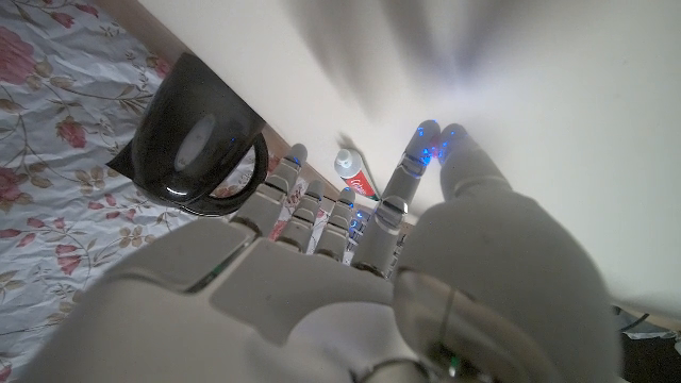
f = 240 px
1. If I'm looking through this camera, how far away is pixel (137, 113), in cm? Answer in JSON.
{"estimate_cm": 47.5}
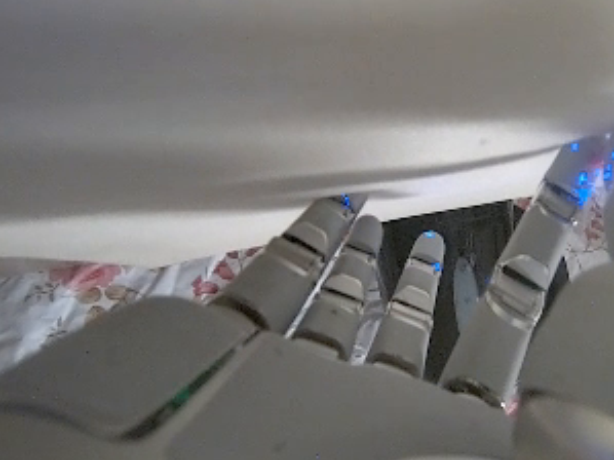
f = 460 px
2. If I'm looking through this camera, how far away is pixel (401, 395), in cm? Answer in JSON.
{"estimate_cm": 6.6}
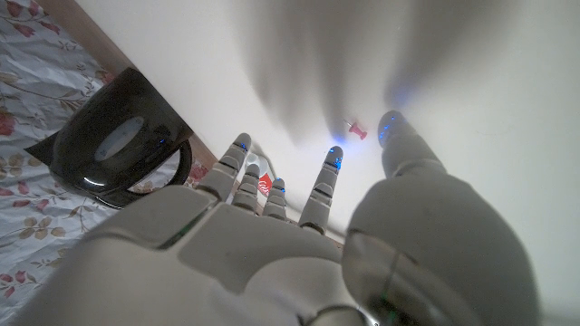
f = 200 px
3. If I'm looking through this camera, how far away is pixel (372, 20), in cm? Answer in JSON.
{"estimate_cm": 11.3}
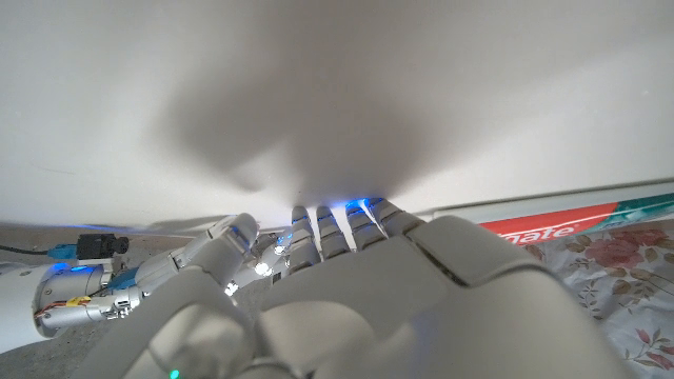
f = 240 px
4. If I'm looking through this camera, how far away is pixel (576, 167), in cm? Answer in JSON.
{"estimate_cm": 13.0}
